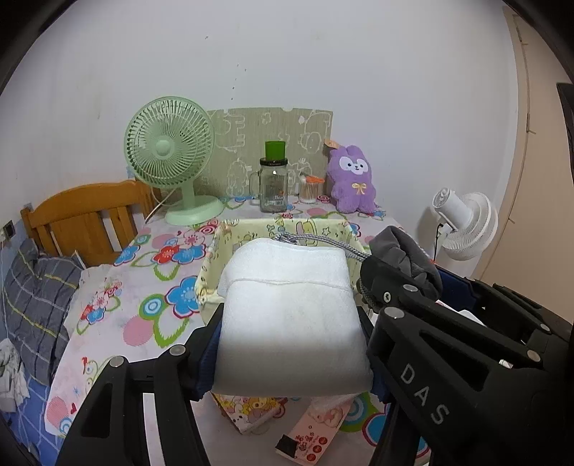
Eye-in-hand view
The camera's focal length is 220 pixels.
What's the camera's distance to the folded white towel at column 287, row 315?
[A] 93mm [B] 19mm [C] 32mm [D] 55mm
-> [A] 93mm
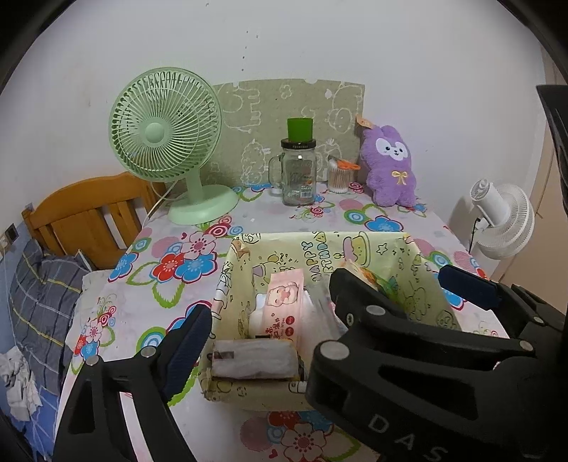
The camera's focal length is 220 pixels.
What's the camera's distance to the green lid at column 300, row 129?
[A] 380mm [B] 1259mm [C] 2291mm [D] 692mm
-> [A] 380mm
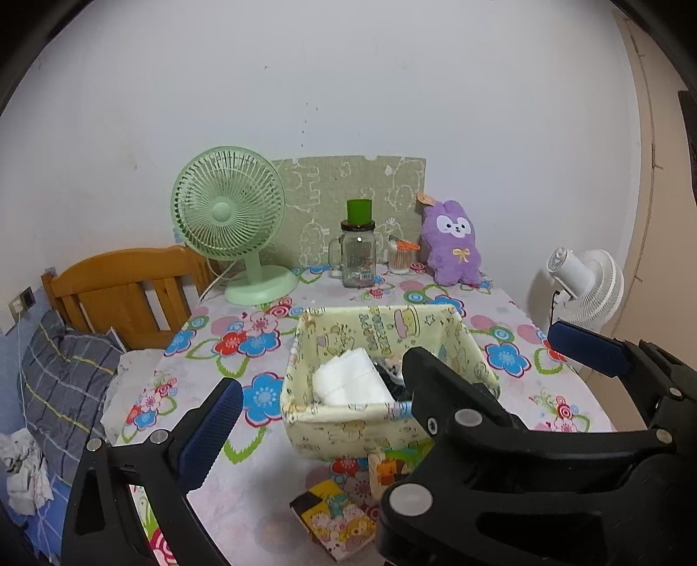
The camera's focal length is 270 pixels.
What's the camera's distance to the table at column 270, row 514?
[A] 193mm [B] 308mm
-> [A] 193mm
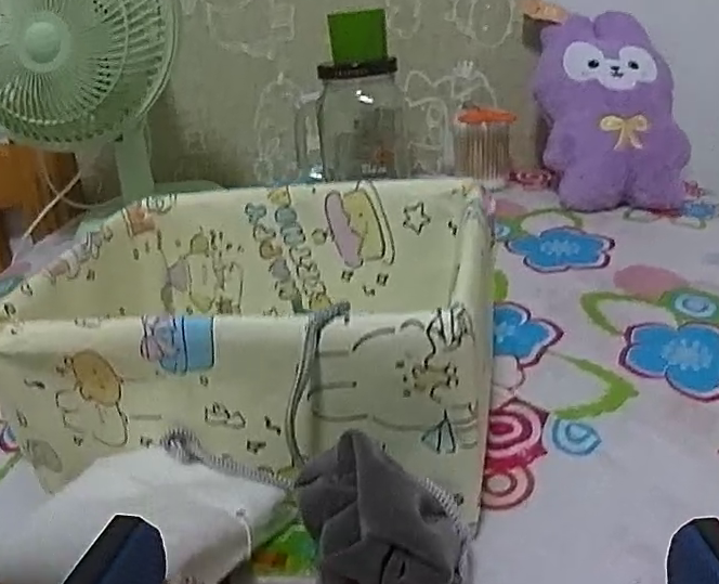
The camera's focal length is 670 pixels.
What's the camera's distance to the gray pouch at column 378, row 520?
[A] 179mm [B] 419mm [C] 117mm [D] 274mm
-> [A] 179mm
